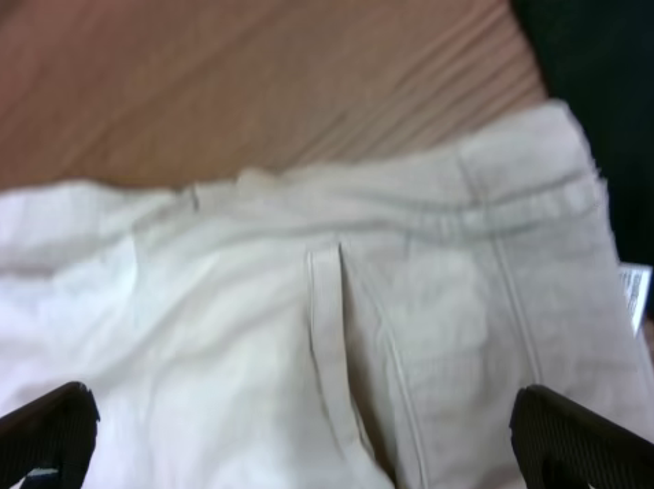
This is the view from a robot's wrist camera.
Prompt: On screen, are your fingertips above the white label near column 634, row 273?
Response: no

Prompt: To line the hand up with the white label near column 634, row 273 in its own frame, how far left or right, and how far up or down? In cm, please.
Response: right 15.1cm and down 2.5cm

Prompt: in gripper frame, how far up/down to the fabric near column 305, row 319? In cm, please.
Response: down 7.6cm

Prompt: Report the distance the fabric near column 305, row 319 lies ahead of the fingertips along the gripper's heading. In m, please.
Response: about 0.145m

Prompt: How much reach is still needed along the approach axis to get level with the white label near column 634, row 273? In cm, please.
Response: about 10.8cm

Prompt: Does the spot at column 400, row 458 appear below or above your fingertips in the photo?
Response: below

